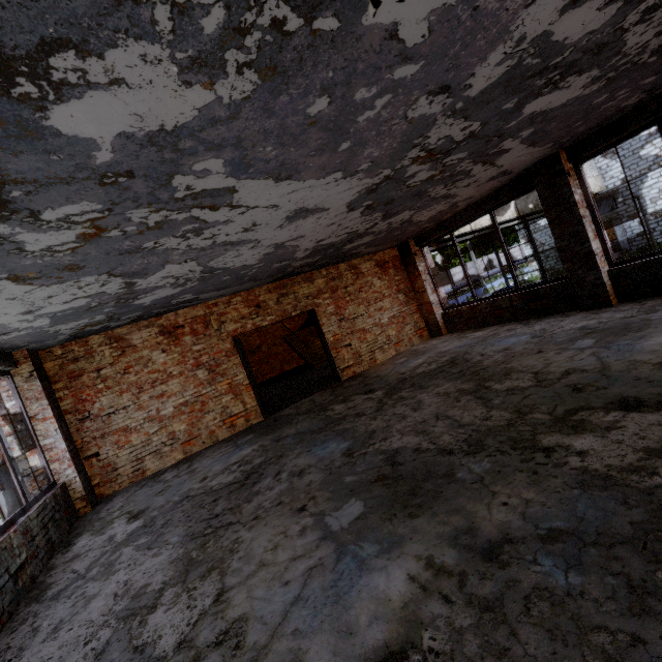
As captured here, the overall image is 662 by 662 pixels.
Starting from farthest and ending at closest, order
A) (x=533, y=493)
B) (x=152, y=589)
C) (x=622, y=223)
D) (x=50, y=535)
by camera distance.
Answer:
1. (x=622, y=223)
2. (x=50, y=535)
3. (x=152, y=589)
4. (x=533, y=493)

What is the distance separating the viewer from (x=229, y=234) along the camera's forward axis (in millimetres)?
4250

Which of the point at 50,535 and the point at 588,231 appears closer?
the point at 50,535

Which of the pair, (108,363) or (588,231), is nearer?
(588,231)

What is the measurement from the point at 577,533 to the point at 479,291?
39884 millimetres

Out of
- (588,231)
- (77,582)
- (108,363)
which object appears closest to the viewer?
(77,582)

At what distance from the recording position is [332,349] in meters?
9.37

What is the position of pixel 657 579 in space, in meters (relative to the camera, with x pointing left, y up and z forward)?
(-1.55, -1.18, 1.57)

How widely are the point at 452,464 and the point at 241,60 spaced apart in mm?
3489

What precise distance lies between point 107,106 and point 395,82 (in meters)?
1.95

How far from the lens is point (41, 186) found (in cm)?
218

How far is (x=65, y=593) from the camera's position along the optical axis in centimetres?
352

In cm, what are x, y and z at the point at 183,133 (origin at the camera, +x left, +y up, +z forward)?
(98, 131, 219)

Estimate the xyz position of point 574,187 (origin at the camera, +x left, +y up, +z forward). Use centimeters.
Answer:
(-473, 278, 643)

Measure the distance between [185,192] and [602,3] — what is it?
3.57 m

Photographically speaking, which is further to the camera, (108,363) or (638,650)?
(108,363)

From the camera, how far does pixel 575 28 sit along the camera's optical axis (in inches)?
105

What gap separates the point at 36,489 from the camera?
19.1 feet

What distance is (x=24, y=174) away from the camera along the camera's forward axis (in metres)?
2.02

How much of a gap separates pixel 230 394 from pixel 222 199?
18.7 ft

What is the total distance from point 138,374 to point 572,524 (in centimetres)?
772

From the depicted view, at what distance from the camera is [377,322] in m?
10.2

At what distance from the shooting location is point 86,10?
4.33ft
